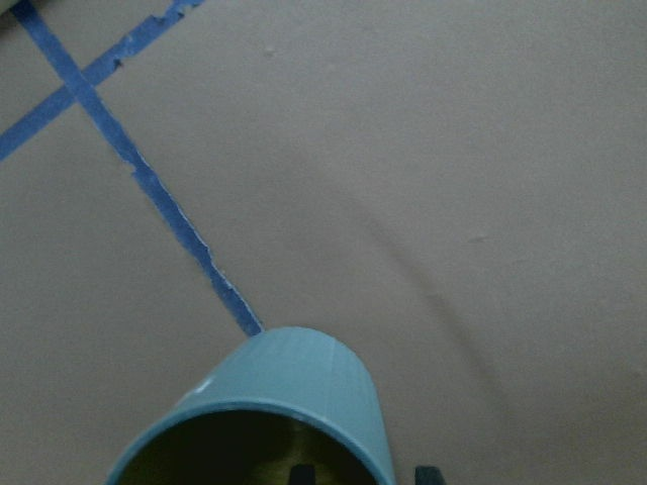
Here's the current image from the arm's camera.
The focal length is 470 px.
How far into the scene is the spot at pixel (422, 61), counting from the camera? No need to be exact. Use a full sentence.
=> From the lens, the spot at pixel (422, 61) is about 21 cm away.
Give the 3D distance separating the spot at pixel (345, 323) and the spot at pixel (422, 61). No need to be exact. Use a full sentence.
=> The spot at pixel (345, 323) and the spot at pixel (422, 61) sit about 12 cm from each other.
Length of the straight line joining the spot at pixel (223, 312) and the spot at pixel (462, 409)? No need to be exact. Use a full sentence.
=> The distance from the spot at pixel (223, 312) to the spot at pixel (462, 409) is 12 cm.
